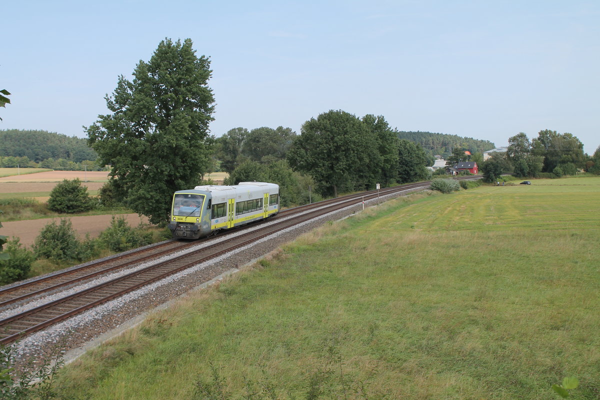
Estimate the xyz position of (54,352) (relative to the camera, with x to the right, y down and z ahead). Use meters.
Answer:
(-4.35, 2.69, 7.26)

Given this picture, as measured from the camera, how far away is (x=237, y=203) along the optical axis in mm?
26328

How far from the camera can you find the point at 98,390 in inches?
285

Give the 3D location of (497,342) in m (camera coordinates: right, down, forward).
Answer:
(4.36, 3.13, 9.04)

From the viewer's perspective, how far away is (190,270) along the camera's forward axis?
16.3m

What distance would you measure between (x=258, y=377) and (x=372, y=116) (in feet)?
246

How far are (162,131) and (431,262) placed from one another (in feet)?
57.8

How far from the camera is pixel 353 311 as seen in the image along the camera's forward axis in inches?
446

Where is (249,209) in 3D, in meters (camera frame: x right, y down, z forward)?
(-3.47, 0.64, 28.30)

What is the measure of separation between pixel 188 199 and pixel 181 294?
10.0 metres

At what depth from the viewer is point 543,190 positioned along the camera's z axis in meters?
68.4

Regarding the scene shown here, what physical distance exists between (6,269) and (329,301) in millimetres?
13053

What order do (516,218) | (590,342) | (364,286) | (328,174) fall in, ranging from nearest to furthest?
(590,342)
(364,286)
(516,218)
(328,174)

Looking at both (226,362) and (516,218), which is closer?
(226,362)

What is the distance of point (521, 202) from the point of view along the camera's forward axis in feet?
158

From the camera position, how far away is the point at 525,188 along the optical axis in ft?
254

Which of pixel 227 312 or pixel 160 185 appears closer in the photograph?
pixel 227 312

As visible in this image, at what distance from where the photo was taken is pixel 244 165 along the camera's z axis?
40562 millimetres

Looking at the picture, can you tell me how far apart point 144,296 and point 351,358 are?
779cm

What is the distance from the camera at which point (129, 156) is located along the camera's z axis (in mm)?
25453

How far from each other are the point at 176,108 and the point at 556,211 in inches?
1323

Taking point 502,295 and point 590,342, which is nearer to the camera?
point 590,342

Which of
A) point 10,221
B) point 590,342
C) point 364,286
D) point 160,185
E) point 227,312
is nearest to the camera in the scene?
point 590,342
